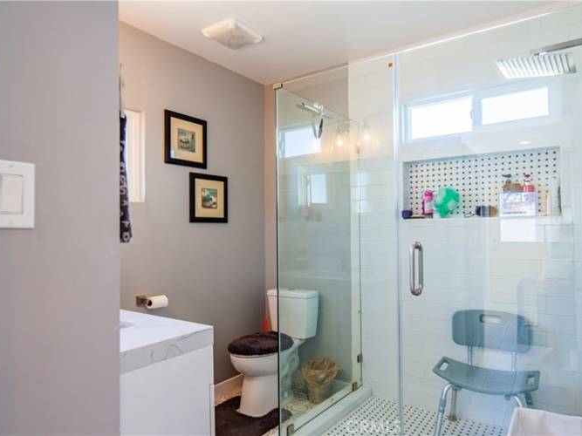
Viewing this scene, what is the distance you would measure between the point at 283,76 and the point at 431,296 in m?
2.04

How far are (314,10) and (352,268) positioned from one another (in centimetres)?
162

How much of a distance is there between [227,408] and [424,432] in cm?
124

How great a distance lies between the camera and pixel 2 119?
2.19 feet

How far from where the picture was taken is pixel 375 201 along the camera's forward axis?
2627 mm

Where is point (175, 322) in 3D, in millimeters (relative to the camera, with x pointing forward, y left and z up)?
(1504, 435, -394)

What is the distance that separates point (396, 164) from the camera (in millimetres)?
2491

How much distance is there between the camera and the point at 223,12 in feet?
7.24

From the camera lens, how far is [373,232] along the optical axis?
2.64 m

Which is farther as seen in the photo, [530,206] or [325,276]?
[325,276]

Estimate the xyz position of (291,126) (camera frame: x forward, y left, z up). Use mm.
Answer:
(2661, -7, 621)

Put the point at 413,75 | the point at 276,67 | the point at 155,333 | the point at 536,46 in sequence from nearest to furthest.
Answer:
1. the point at 155,333
2. the point at 536,46
3. the point at 413,75
4. the point at 276,67

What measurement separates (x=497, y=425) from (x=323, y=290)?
127cm

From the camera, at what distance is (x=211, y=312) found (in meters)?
2.82

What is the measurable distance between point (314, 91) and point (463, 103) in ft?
3.27

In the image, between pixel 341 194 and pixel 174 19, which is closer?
pixel 174 19

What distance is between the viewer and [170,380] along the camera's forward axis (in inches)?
49.2

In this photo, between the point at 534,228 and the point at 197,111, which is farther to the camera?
the point at 197,111

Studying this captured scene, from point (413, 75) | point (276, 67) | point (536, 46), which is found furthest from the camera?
point (276, 67)

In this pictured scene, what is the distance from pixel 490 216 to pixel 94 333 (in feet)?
6.85

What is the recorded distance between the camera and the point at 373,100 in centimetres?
261

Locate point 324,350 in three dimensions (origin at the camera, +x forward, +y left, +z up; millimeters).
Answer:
(2688, -227, -908)

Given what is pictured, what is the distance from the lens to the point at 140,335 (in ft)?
4.25
